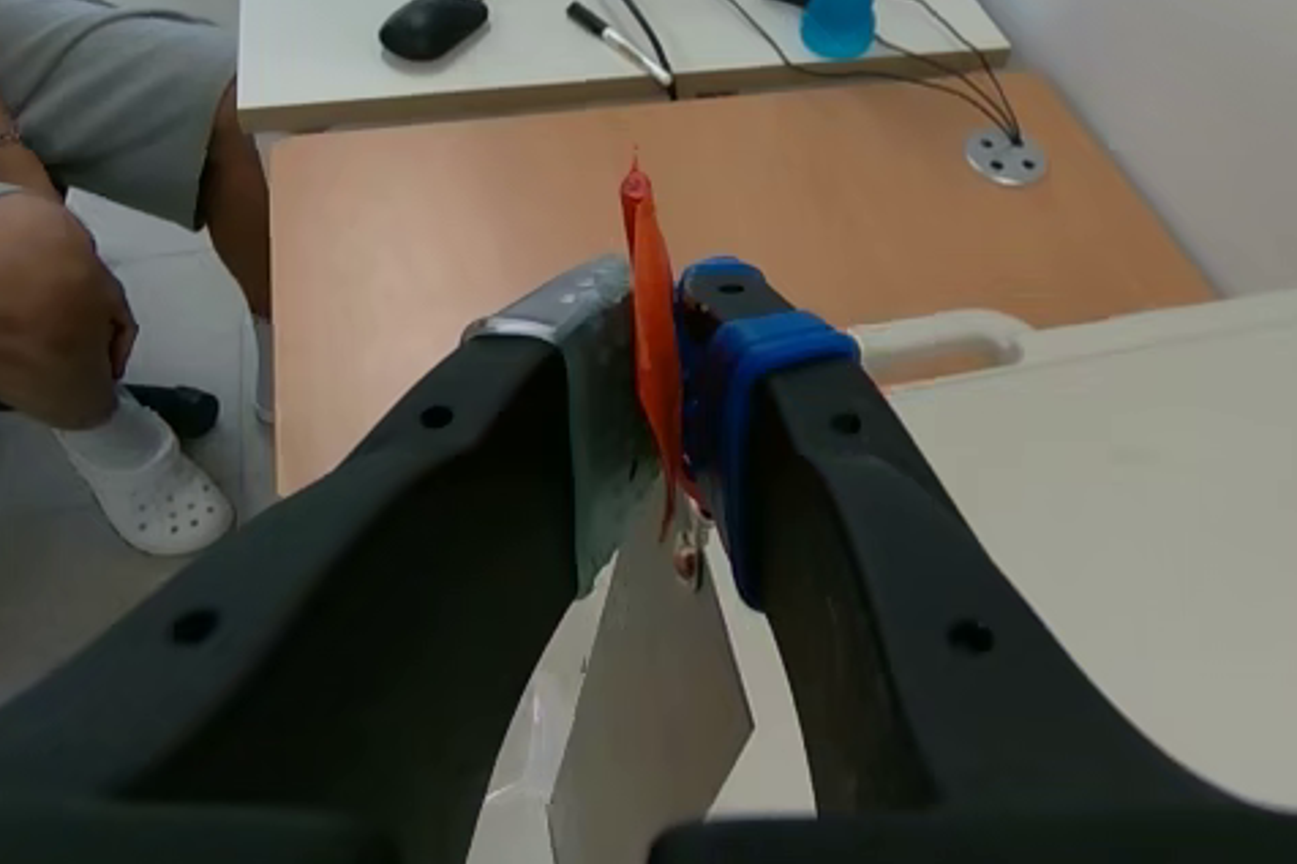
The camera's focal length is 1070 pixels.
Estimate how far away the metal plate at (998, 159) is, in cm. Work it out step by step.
Physical span: about 7.2 cm
Opposite edges: (964, 149), (1047, 167)
Apparent span = sqrt((1047 - 964)^2 + (167 - 149)^2) = 85 px
Depth = focal length * physical span / apparent span = 1070 * 7.2 / 85 = 90.6 cm
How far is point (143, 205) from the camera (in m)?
1.072
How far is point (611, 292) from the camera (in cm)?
11.7
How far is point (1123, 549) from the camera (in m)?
0.417
